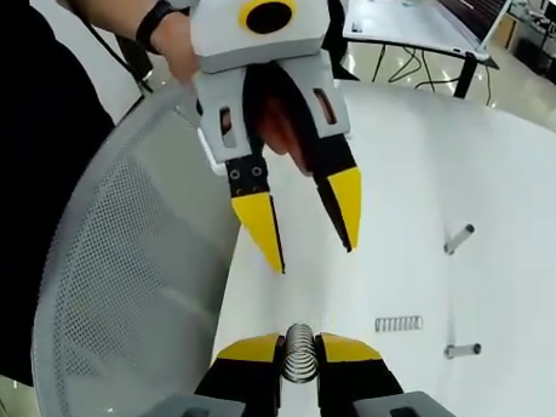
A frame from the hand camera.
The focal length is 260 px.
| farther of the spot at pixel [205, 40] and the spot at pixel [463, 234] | the spot at pixel [463, 234] |
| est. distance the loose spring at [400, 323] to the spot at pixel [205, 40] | 11.7 inches |
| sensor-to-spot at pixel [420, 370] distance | 7.9 inches |
